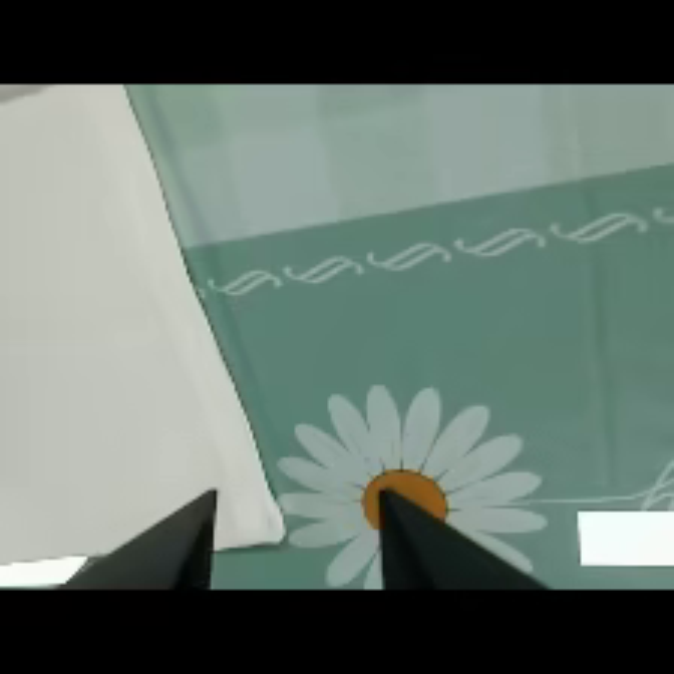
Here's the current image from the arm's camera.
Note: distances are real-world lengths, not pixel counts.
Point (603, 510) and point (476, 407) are 7cm apart.
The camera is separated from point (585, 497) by 31cm.
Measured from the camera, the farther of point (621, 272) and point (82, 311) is point (82, 311).
